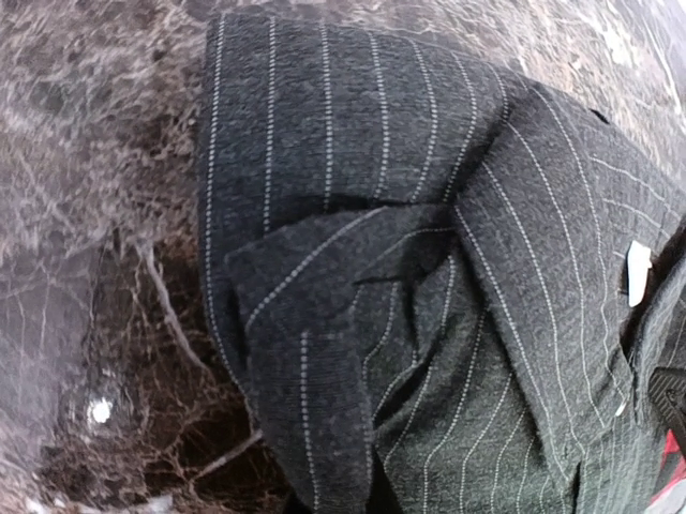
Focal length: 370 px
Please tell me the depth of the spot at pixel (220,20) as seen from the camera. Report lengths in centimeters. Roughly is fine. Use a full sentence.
Seen from the camera, the spot at pixel (220,20) lies at a depth of 8 cm.
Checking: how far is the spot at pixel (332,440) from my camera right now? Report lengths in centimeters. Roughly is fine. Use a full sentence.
In camera coordinates, the spot at pixel (332,440) has a depth of 6 cm.
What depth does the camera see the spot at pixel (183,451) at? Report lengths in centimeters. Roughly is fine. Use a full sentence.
Seen from the camera, the spot at pixel (183,451) lies at a depth of 9 cm.
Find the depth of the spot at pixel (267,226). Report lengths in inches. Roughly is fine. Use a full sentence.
In this image, the depth of the spot at pixel (267,226) is roughly 3 in.
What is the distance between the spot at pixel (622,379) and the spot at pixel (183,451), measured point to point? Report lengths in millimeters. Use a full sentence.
distance from the spot at pixel (622,379) to the spot at pixel (183,451) is roughly 163 mm
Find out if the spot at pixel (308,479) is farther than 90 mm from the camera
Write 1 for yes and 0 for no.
0
